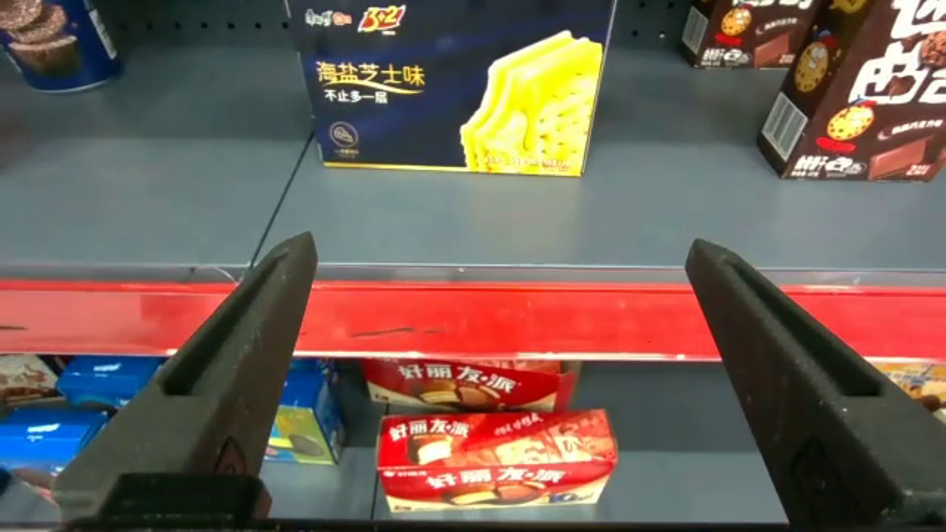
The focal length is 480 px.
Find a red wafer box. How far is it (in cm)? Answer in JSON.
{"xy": [504, 458], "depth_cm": 49.3}
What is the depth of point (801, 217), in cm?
28.0
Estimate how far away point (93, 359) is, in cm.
53.9
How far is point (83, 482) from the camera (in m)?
0.060
